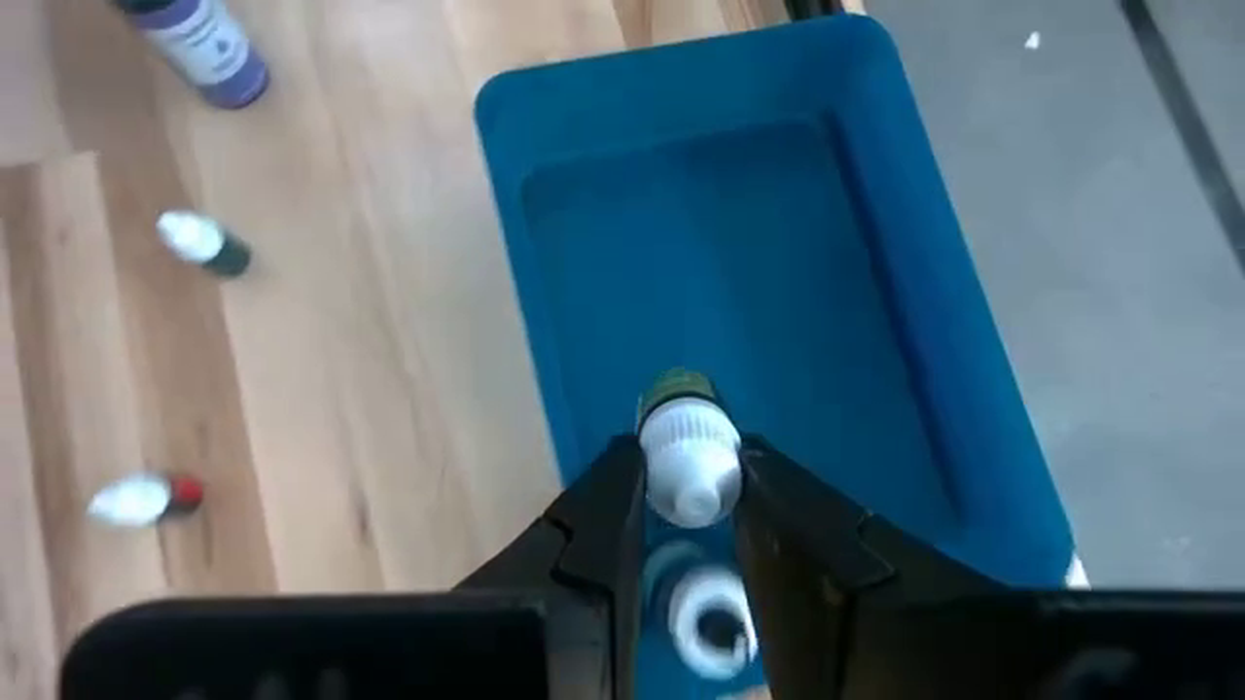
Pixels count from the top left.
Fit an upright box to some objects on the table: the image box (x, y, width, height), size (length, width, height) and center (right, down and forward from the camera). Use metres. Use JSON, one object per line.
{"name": "white and red bottle", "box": [88, 472, 116, 55], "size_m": [0.019, 0.019, 0.041], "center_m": [-0.192, 0.060, 0.258]}

